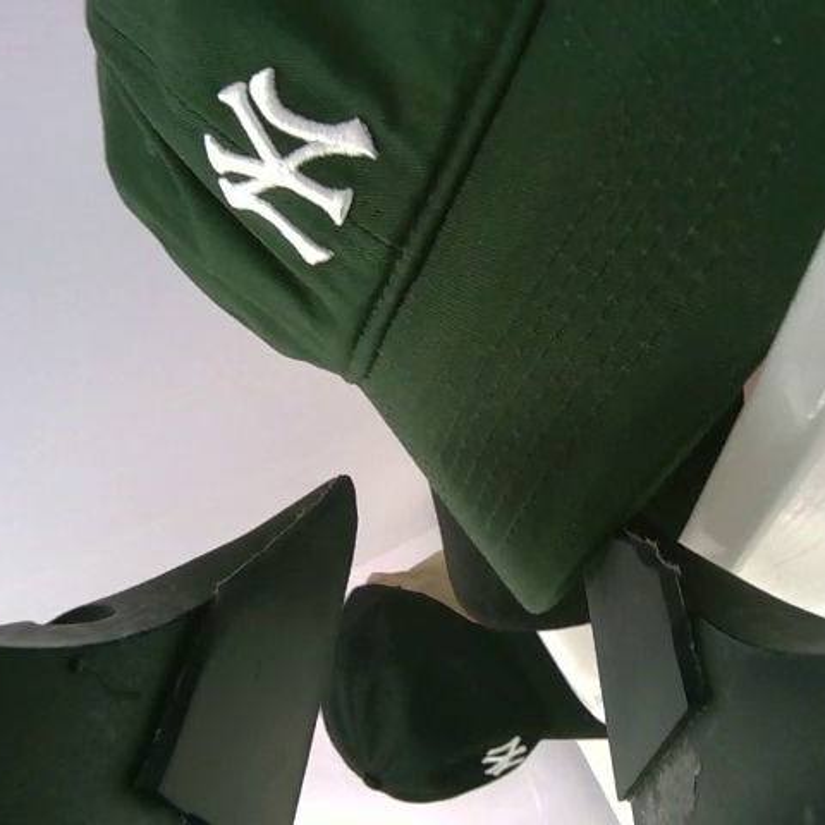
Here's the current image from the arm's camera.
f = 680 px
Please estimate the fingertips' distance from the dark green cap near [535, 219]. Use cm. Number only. 6.2
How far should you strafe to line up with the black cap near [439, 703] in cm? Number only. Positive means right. -3.6
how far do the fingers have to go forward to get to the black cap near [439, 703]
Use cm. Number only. 6.9
